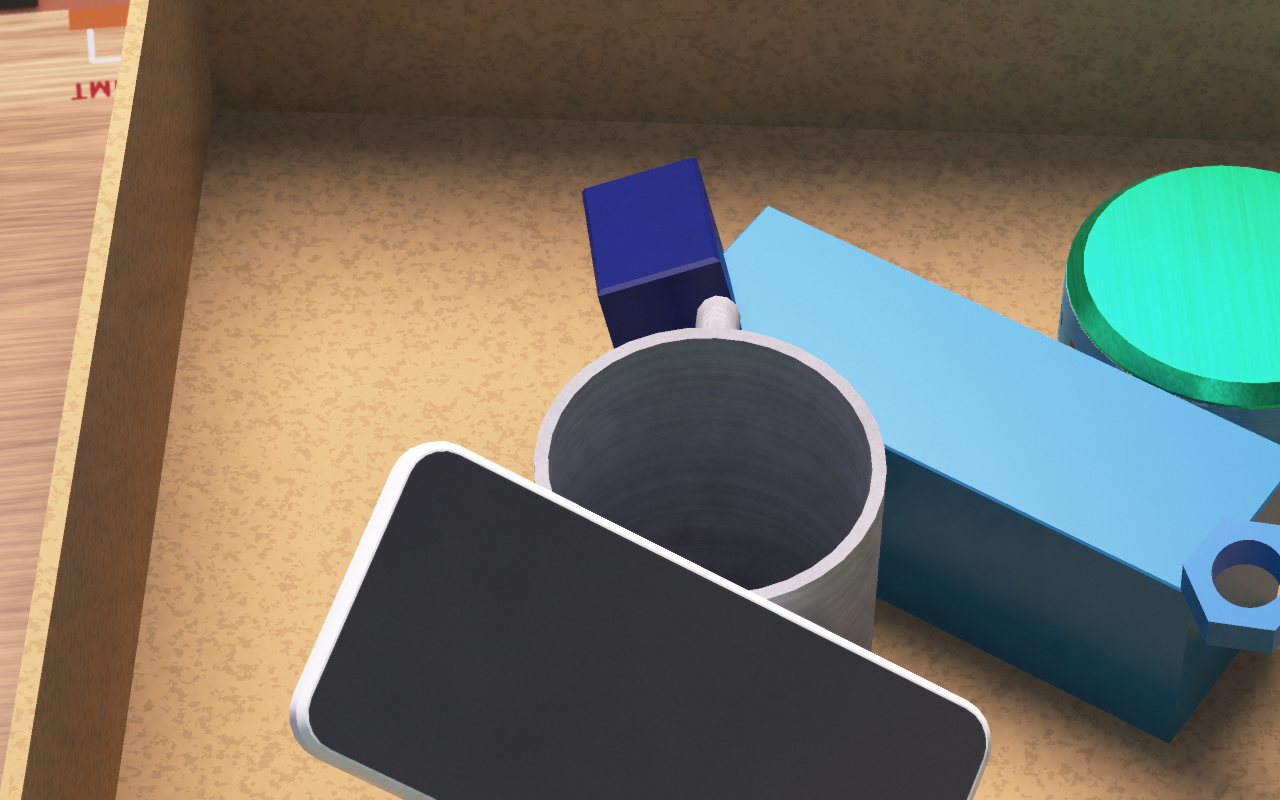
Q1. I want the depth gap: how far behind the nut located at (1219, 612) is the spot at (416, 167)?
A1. 18.7 cm

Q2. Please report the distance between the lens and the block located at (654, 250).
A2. 101.0 cm

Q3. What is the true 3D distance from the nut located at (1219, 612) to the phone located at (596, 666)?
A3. 16.8 cm

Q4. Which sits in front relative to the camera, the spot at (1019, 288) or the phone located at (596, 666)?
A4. The phone located at (596, 666)

